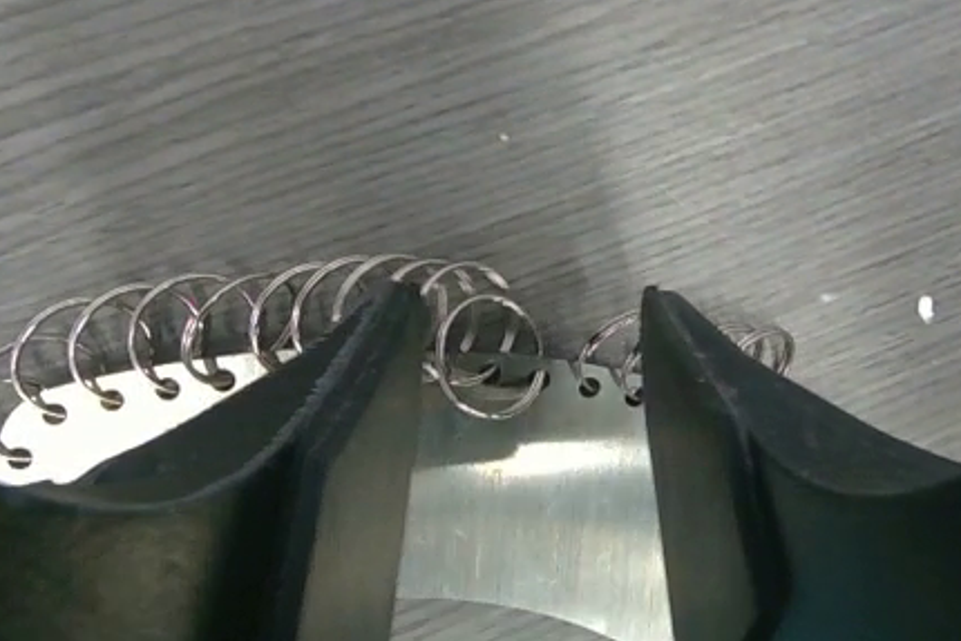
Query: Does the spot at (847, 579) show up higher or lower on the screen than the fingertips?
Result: lower
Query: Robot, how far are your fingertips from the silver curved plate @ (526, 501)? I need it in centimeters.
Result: 4.6 cm
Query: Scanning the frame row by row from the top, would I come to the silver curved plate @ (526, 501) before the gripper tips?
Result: no
